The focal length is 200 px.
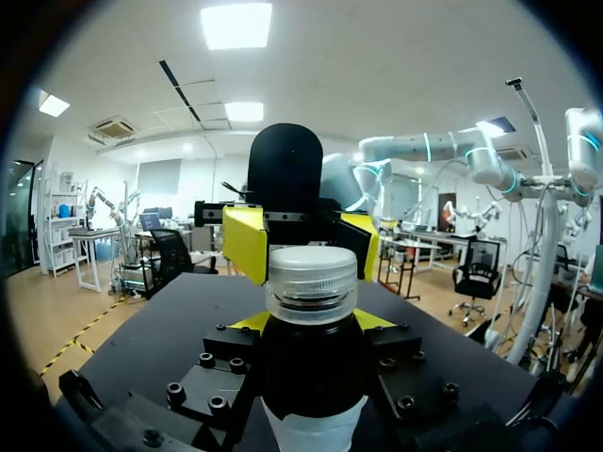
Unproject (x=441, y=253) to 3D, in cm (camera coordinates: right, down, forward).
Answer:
(368.8, 56.0, 464.0)

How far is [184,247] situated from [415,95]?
295.6 centimetres

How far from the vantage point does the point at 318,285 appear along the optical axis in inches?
2.99

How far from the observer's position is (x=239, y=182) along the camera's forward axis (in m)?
4.151

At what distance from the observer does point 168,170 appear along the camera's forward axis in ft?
12.877

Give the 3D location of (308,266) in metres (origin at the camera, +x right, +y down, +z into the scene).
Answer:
(0.000, 0.012, 0.076)

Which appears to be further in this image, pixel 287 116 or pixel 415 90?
pixel 287 116

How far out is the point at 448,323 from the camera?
171.6 cm

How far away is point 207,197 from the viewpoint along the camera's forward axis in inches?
161.28

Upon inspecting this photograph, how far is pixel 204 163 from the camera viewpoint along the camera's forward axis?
4.037m

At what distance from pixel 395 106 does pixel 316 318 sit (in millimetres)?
2879

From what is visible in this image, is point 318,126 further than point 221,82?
Yes

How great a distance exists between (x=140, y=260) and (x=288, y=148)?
249.8 centimetres

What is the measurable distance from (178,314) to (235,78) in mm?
2307

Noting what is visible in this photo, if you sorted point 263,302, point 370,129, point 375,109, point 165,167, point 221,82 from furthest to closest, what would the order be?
1. point 165,167
2. point 370,129
3. point 375,109
4. point 221,82
5. point 263,302

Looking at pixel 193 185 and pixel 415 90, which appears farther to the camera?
pixel 193 185

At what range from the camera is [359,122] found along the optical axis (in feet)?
8.873

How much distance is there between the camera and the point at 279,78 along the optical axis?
5.524 ft

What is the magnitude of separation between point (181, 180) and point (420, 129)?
510.6 cm

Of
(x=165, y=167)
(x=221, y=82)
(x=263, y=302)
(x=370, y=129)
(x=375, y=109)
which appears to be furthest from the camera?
(x=165, y=167)

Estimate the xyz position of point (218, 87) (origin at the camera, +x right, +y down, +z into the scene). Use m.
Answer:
(-1.053, -1.715, 1.691)

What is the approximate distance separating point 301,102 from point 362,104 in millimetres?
793

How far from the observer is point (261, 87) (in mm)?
1824
